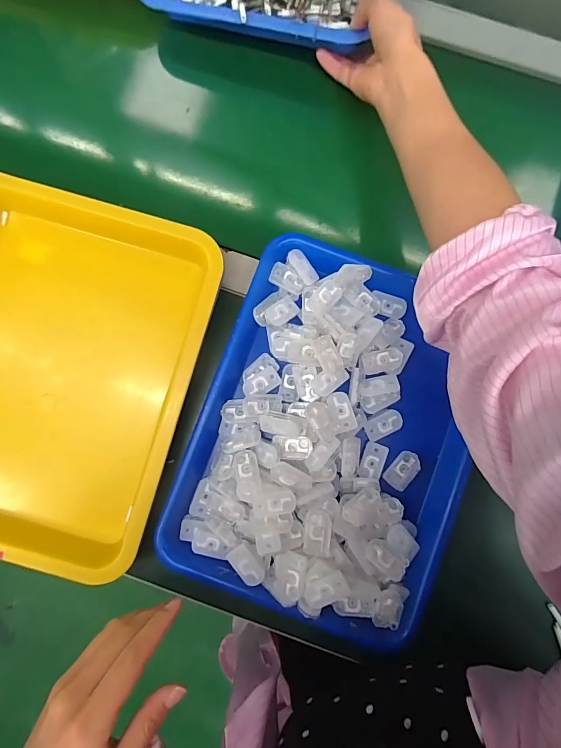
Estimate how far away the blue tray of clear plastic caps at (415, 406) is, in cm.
34.3
